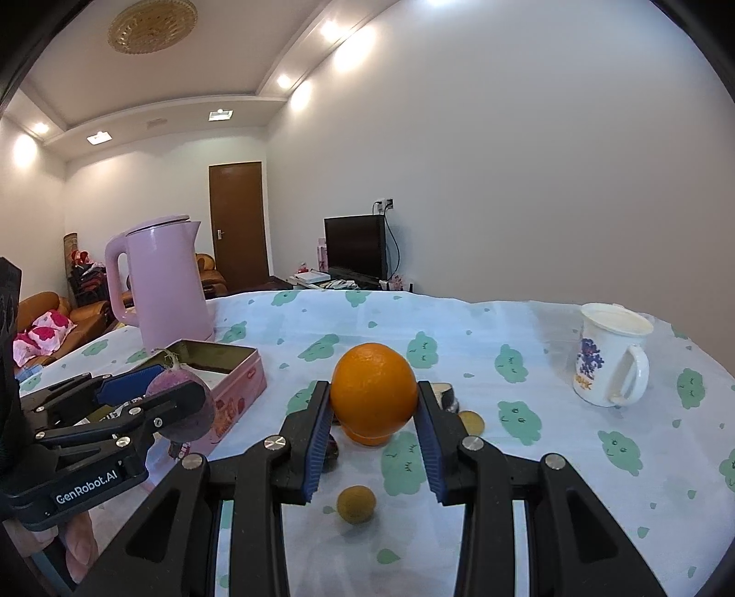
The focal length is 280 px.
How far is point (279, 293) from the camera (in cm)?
49.9
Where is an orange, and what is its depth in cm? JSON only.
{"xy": [373, 392], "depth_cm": 9.9}
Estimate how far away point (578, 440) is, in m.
0.193
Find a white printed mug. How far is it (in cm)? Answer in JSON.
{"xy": [611, 369], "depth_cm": 21.1}
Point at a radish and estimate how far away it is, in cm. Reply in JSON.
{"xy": [192, 428], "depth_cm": 13.5}
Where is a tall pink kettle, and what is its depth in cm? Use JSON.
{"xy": [172, 312], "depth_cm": 36.7}
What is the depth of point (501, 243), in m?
1.244
